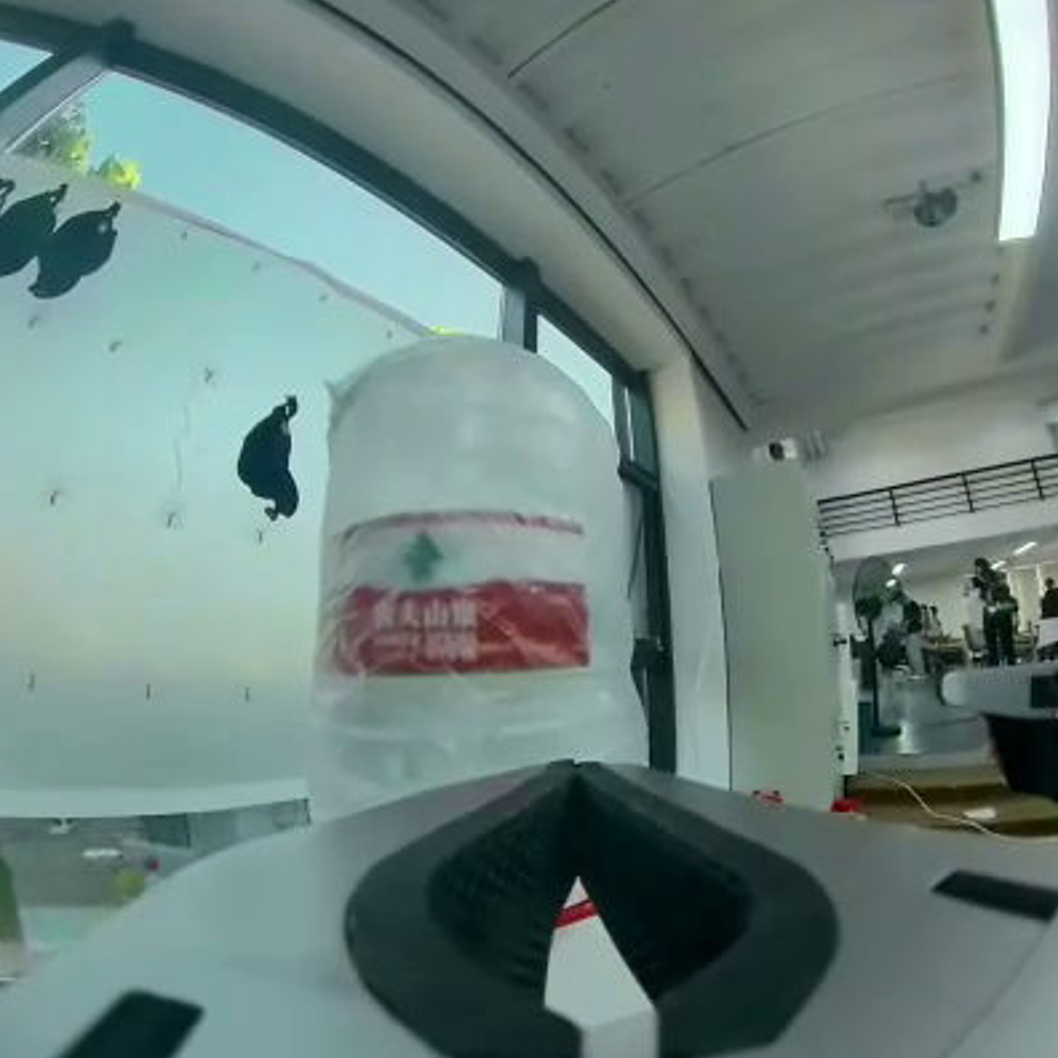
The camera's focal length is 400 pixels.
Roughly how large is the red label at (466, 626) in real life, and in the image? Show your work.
Real size ≈ 16.6 cm
Endpoints: (337, 631), (588, 623)
Apparent size = √((588 - 337)² + (631 - 623)²) = 251 px
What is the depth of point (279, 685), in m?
0.69
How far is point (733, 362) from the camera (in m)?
2.44
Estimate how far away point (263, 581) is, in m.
0.70
